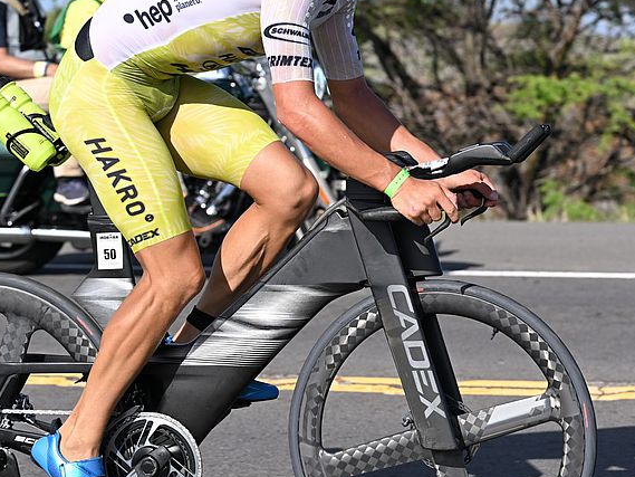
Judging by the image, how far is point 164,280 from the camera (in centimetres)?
437

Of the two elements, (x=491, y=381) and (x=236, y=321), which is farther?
(x=491, y=381)

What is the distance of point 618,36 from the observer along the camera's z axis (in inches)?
698

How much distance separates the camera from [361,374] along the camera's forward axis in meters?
6.51

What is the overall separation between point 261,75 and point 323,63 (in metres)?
4.93

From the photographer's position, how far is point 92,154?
14.5 ft

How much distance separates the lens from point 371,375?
6.47 metres

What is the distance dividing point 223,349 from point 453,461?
2.33ft

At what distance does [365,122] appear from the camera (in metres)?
4.71

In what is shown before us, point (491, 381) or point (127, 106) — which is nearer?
point (127, 106)

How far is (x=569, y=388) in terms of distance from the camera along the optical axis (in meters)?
4.24

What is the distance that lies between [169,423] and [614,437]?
2303mm

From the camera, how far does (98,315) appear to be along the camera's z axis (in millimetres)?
4625

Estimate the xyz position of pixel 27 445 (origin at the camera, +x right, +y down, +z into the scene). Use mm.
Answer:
(-835, 594, 4645)

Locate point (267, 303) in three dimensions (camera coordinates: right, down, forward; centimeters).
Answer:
(-14, 18, 438)

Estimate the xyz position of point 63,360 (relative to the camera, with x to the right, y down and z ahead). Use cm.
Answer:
(-73, 35, 462)

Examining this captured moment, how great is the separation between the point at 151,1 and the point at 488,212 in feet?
40.7

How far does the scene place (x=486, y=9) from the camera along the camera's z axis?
1775 centimetres

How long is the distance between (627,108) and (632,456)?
11.9 m

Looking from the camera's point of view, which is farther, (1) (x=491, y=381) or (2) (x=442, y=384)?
(1) (x=491, y=381)

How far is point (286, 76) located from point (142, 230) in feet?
2.05
